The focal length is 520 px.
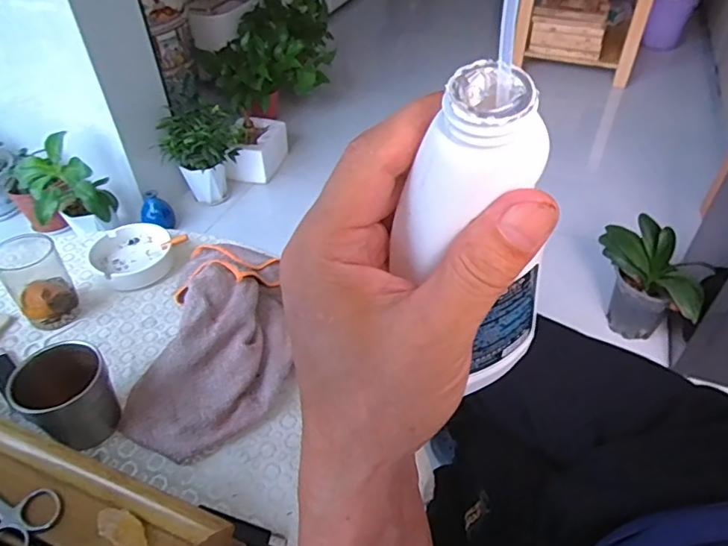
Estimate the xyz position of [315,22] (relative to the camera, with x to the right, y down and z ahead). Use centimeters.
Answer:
(-21.7, -112.8, 236.2)

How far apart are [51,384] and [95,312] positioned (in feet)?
0.478

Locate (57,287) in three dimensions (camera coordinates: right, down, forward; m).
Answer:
(-0.319, 0.015, 0.547)

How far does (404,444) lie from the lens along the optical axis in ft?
0.586

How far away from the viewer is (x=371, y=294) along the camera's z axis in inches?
7.04

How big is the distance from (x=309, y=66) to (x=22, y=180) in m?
1.078

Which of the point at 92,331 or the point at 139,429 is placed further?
the point at 92,331

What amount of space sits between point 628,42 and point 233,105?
1698mm

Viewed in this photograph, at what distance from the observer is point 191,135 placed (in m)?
1.604

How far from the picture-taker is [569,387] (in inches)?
21.30

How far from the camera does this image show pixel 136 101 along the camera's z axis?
5.229 feet

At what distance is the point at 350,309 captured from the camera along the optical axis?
0.570 feet

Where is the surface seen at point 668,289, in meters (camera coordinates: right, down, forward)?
(0.667, 0.035, 1.147)

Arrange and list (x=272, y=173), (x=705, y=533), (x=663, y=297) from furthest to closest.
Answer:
(x=272, y=173) > (x=663, y=297) > (x=705, y=533)

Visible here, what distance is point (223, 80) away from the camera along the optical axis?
6.754 feet

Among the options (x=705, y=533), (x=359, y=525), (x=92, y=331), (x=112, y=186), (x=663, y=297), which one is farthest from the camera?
(x=112, y=186)

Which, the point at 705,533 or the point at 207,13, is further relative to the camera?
the point at 207,13

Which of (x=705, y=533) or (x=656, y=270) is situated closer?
(x=705, y=533)

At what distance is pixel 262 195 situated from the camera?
1.893 m

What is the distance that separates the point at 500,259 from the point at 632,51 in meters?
2.564

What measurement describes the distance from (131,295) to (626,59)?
7.789ft

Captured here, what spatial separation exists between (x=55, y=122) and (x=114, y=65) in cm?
48.8

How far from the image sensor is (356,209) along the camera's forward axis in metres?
0.176
